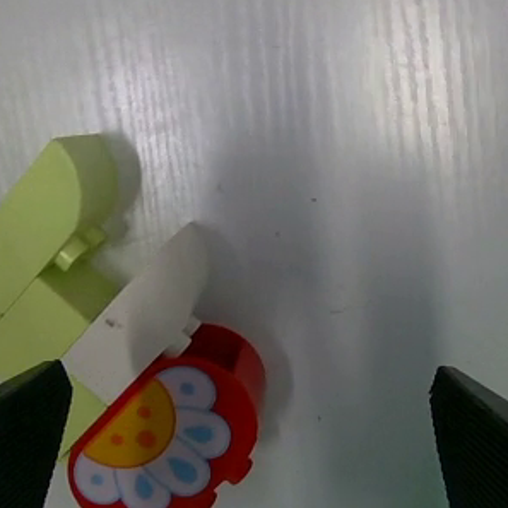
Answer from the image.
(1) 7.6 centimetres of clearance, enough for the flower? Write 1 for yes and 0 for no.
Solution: 1
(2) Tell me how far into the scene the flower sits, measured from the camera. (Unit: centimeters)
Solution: 18.8 centimetres
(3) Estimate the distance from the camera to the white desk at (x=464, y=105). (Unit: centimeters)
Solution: 18.8 centimetres
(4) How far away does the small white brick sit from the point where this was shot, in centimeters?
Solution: 17.9 centimetres
